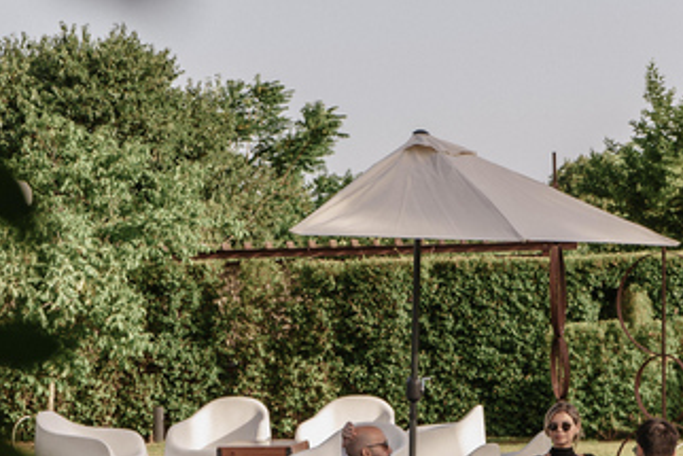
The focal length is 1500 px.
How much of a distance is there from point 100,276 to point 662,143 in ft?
48.1

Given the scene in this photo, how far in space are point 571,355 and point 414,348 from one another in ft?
26.2

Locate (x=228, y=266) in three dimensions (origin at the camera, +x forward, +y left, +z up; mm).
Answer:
(16092, 1217, -413)

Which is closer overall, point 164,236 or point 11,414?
point 11,414

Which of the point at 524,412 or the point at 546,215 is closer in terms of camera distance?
the point at 546,215

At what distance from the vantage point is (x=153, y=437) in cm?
1576

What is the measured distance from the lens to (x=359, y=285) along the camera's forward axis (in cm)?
1632

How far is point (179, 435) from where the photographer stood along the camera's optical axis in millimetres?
12405

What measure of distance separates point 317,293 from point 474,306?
1.83 meters

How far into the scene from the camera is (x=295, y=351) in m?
16.0

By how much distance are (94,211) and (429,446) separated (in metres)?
5.31

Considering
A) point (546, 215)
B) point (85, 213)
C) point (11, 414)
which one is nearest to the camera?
point (11, 414)

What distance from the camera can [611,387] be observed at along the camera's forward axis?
53.8 feet

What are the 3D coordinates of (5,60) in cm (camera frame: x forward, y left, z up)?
(68, 15, 8)

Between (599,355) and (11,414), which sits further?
(599,355)

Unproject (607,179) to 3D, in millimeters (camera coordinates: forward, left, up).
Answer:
(27513, -4900, 894)

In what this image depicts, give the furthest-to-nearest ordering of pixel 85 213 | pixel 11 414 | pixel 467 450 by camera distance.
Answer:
pixel 85 213 → pixel 467 450 → pixel 11 414

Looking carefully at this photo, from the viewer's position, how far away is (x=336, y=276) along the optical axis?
1634 centimetres

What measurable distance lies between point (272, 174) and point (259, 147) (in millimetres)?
29424

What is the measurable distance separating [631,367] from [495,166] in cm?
786

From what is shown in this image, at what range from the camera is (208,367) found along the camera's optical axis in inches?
622

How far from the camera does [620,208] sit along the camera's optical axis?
2732 centimetres

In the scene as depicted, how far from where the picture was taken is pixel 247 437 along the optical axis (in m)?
12.7
